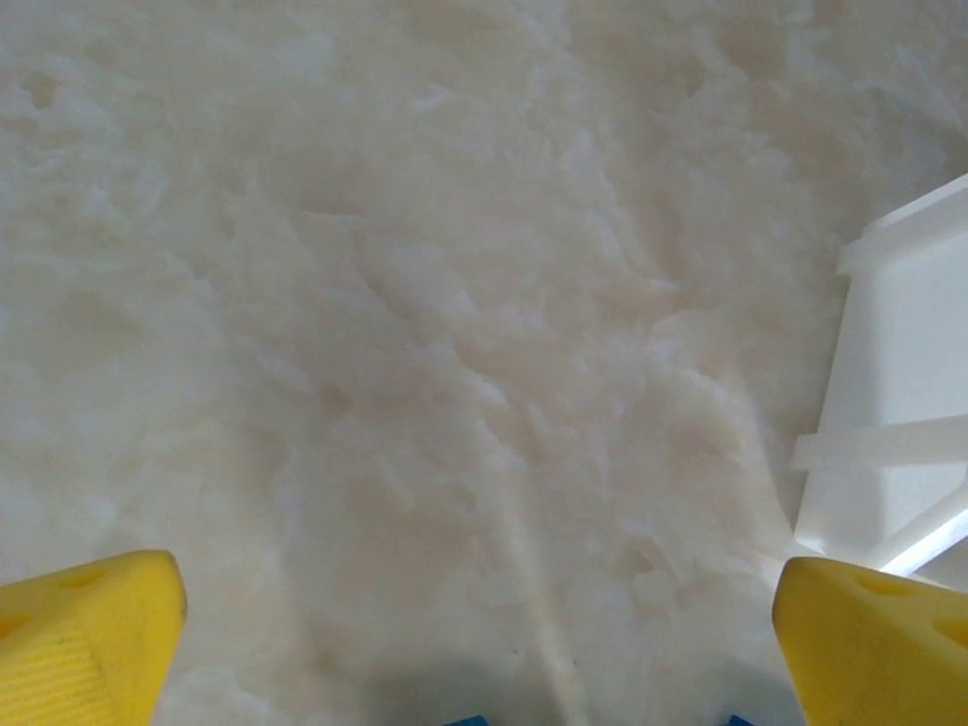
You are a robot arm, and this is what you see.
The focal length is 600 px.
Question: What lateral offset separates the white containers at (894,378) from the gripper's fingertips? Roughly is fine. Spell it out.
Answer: Right: six inches

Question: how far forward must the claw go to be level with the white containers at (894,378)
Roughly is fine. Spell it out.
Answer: Five inches

